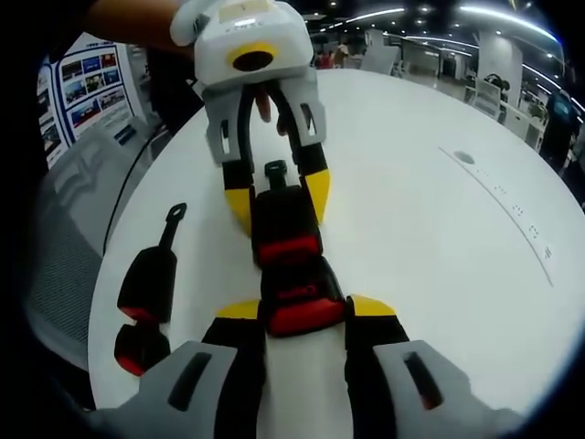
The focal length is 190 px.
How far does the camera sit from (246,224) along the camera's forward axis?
0.164 meters

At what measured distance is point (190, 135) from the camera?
1.468 feet

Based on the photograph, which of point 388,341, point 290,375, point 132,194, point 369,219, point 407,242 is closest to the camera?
point 388,341

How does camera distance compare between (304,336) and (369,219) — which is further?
(369,219)

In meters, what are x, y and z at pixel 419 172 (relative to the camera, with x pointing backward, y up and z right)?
(-0.208, 0.056, 0.155)

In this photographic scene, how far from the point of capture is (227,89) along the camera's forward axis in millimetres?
115

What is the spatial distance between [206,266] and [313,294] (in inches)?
4.06

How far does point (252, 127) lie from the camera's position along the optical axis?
1.252 feet

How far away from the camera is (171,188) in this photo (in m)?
0.258

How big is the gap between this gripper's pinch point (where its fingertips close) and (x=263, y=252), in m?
0.046

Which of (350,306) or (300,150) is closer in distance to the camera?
(350,306)

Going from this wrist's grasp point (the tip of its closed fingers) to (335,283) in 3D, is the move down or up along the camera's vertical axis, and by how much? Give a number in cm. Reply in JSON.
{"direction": "up", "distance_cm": 2.1}

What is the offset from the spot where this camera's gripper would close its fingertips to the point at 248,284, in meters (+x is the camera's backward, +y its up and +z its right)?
(-0.013, 0.009, -0.042)

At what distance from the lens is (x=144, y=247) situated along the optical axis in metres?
0.178

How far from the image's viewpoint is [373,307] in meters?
0.087

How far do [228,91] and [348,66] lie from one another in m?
4.816

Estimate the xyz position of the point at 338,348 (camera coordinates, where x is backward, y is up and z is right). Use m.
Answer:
(-0.099, -0.083, 0.025)

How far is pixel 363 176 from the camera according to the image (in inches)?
8.35

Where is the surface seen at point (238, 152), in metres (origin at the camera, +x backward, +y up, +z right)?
(-0.139, 0.050, -0.046)

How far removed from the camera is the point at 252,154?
0.937 feet

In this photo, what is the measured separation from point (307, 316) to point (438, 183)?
0.215 m

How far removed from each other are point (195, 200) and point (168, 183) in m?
0.108

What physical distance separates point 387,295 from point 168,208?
0.891 ft

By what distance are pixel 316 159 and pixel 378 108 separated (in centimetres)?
36.5

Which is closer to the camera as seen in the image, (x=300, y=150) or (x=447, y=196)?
(x=300, y=150)

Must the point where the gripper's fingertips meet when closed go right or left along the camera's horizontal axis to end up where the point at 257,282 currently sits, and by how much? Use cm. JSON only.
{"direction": "left", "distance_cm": 3.5}

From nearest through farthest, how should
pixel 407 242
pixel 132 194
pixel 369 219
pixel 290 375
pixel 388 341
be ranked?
pixel 388 341, pixel 290 375, pixel 407 242, pixel 369 219, pixel 132 194
